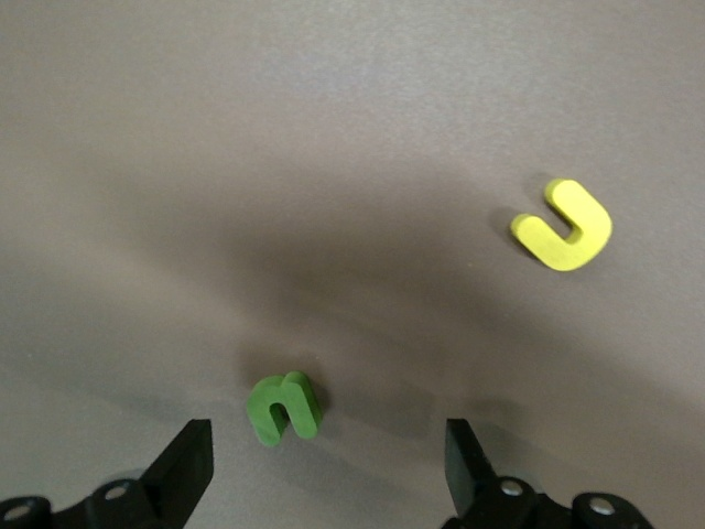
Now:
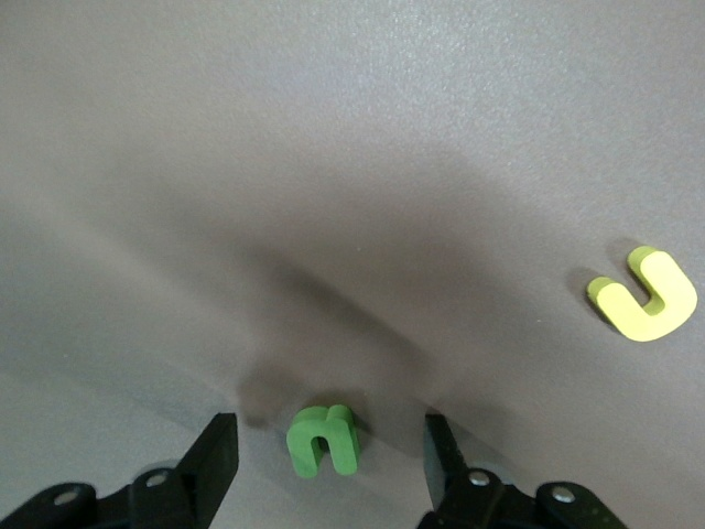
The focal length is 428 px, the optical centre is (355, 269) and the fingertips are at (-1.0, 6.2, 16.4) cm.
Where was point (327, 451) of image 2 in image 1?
[288, 419]
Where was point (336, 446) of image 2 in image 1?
[294, 412]
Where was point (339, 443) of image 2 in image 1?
[297, 408]
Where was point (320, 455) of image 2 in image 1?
[283, 424]
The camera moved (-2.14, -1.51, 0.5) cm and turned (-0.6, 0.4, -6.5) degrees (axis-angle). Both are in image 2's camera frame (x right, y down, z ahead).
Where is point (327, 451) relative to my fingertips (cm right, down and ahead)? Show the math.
Same point in image 1: (288, 419)
Lens distortion: small
Without the rotation = (288, 419) rotated by (0.6, -0.4, 6.5) degrees = (269, 405)
Parallax in x = 269 − 327 = -58 px
Pixels from centre = 269 − 355 = -86 px
Depth = (focal length × move right − pixels from centre × move ahead) / parallax = (428 × (-2.14) − (-86) × 0.5) / (-58) = (-915.92 − (-43)) / (-58) = -872.92 / (-58) = 15.1 cm
Right of the camera = (x − centre x) × depth / focal length = (327 − 355) × 15.1 / 428 = -1.0 cm
Down from the camera = (y − centre y) × depth / focal length = (451 − 269) × 15.1 / 428 = 6.4 cm
Offset = (right, down, depth) − fingertips = (-1.0, 6.4, 15.1) − (-1.0, 6.2, 16.4) = (0.0, 0.2, -1.3) cm
Between the fingers? yes
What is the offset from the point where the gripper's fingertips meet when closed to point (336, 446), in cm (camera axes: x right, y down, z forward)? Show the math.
Same point in image 1: (294, 412)
Lens distortion: small
Without the rotation = (294, 412) rotated by (0.6, -0.4, 6.5) degrees = (276, 399)
Parallax in x = 276 − 336 = -60 px
Pixels from centre = 276 − 355 = -79 px
Depth = (focal length × move right − pixels from centre × move ahead) / parallax = (428 × (-2.14) − (-79) × 0.5) / (-60) = (-915.92 − (-39.5)) / (-60) = -876.42 / (-60) = 14.6 cm
Right of the camera = (x − centre x) × depth / focal length = (336 − 355) × 14.6 / 428 = -0.6 cm
Down from the camera = (y − centre y) × depth / focal length = (446 − 269) × 14.6 / 428 = 6.0 cm
Offset = (right, down, depth) − fingertips = (-0.6, 6.0, 14.6) − (-1.0, 6.2, 16.4) = (0.4, -0.2, -1.8) cm
Between the fingers? yes
